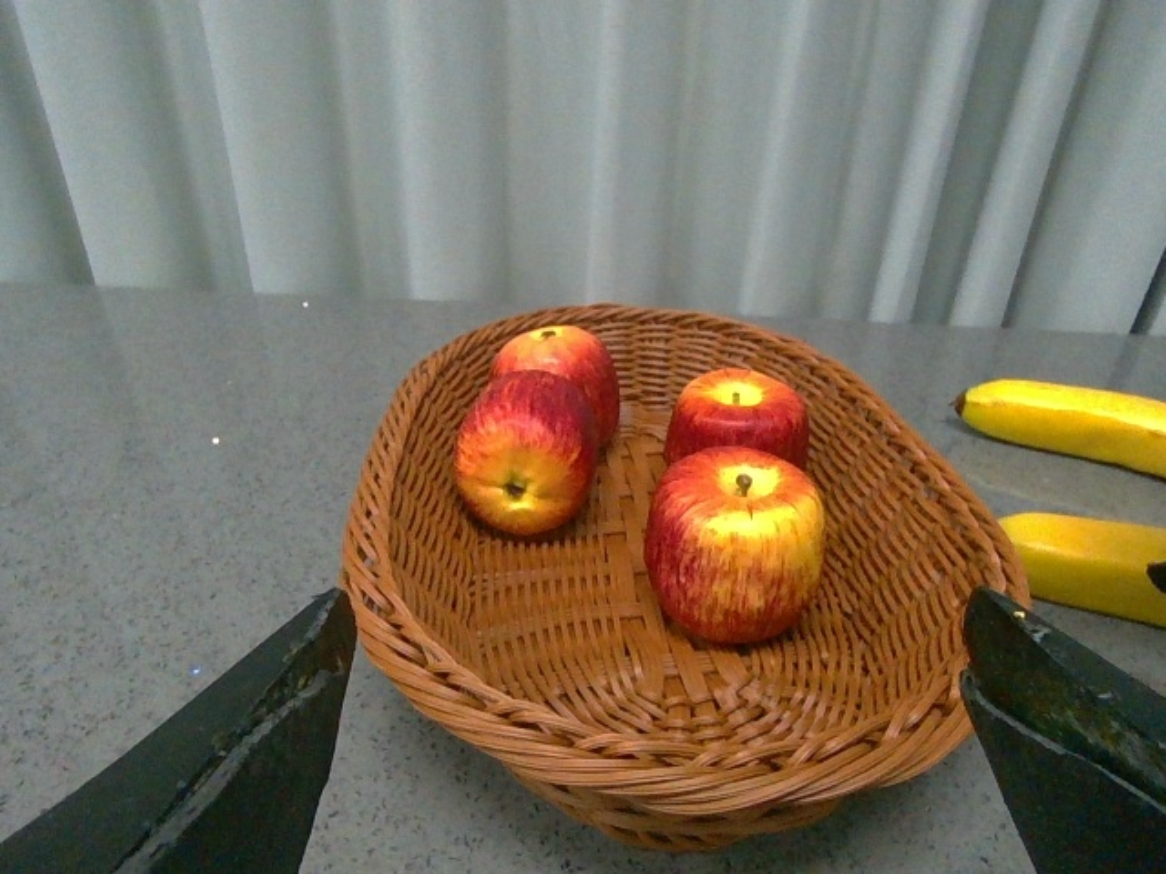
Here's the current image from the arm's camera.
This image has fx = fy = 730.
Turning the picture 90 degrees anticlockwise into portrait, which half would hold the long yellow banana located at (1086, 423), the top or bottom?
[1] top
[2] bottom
1
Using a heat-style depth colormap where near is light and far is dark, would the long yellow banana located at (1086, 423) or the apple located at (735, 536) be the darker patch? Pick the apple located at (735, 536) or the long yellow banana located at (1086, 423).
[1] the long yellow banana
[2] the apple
1
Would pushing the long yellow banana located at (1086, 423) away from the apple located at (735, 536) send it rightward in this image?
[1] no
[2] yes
2
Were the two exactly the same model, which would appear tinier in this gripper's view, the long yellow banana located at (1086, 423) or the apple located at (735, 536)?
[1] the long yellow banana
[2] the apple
1
